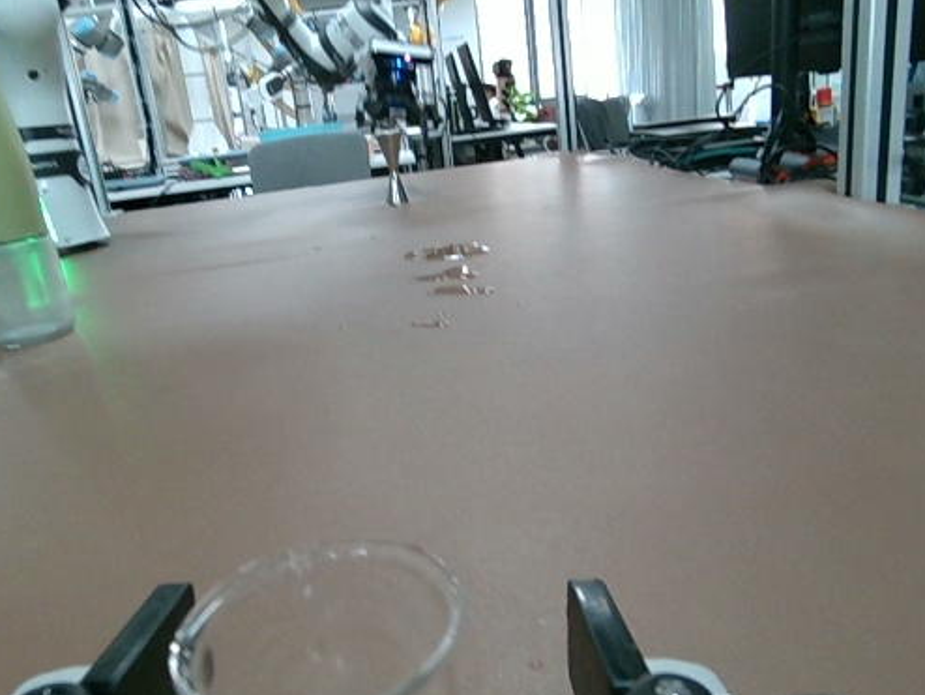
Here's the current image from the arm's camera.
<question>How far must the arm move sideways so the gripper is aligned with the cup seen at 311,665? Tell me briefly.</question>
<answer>2.1 cm to the left, roughly.</answer>
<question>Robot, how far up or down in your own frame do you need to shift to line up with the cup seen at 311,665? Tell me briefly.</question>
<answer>Moving 3.4 cm down aligns it.</answer>
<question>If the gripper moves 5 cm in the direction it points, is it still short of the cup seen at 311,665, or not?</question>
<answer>No.</answer>
